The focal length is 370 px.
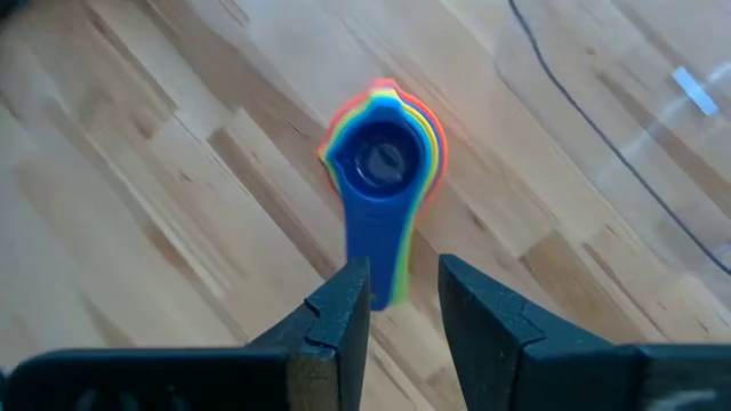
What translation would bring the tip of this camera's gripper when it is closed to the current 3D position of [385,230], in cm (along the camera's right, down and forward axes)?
(-0.2, -0.4, 13.0)

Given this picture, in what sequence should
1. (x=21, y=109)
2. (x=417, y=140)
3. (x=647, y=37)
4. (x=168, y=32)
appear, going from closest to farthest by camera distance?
(x=417, y=140) → (x=647, y=37) → (x=168, y=32) → (x=21, y=109)

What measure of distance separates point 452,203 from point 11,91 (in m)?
0.429

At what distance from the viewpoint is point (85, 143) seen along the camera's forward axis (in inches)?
13.60

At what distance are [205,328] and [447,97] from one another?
292 millimetres

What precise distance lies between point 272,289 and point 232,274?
3.9 cm

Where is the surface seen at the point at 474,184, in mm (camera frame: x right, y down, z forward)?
(81, -18, 296)

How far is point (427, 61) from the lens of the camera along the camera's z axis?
0.977ft

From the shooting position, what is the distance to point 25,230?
358 millimetres

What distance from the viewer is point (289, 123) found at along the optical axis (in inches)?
12.45

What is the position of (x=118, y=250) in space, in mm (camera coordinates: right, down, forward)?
(-239, 41, 345)

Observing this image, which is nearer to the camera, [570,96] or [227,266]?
[570,96]

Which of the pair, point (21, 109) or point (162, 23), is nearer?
point (162, 23)

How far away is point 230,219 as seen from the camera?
0.328 metres

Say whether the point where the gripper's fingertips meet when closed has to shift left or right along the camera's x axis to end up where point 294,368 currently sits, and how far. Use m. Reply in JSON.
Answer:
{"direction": "left", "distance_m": 0.018}

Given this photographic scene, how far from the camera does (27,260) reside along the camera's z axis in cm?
35.9

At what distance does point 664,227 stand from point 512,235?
0.111 metres

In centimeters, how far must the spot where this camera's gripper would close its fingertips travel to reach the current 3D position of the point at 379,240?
13.2

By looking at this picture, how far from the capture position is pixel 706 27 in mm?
267

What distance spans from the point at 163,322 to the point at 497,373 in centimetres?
35.6

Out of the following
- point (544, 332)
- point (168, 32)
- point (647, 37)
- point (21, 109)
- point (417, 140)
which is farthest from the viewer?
point (21, 109)

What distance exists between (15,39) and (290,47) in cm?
27.5

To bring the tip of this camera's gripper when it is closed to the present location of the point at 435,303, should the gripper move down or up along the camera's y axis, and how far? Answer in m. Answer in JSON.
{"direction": "down", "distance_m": 0.060}

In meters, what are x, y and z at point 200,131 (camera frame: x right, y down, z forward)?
(-0.153, -0.067, 0.328)

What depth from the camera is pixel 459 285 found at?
0.280 feet

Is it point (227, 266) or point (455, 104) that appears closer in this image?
point (455, 104)

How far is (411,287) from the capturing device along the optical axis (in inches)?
12.08
